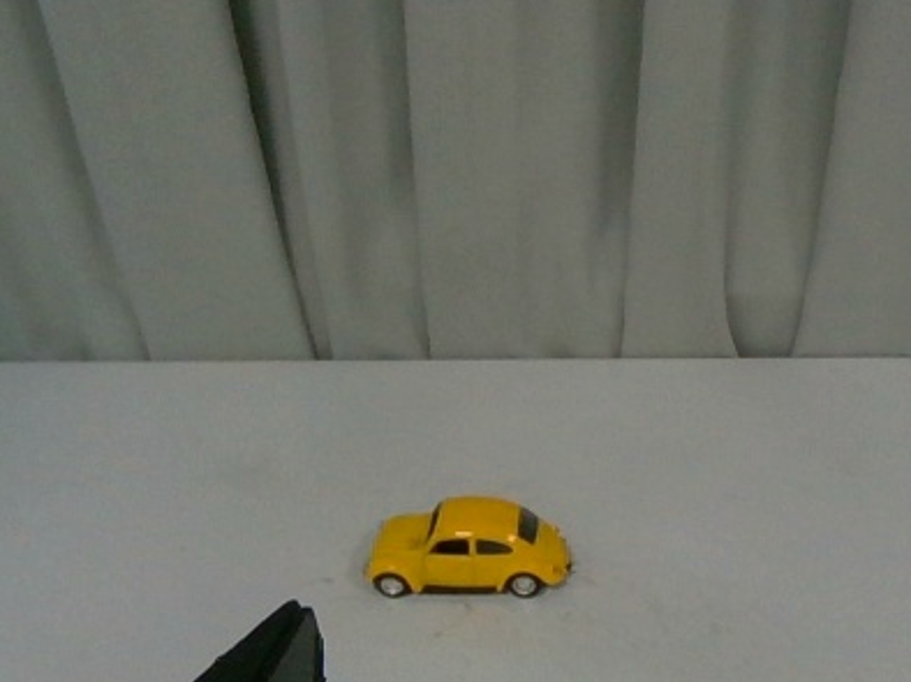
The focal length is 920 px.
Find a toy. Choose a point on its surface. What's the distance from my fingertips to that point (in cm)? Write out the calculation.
Where the fingertips would meet: at (648, 608), depth ≈ 10.0 cm
Toy: at (475, 542), depth ≈ 44.7 cm
Ahead = object depth - fingertip depth = 44.7 - 10.0 = 34.7 cm
Right of the fingertips ≈ -5.7 cm
Down from the fingertips ≈ 4.5 cm
Distance = √(ahead² + right² + down²) = √(34.7² + (-5.7)² + 4.5²) = 35.5 cm
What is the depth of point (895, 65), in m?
0.547
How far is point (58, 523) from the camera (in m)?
0.534
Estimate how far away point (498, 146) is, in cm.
57.4
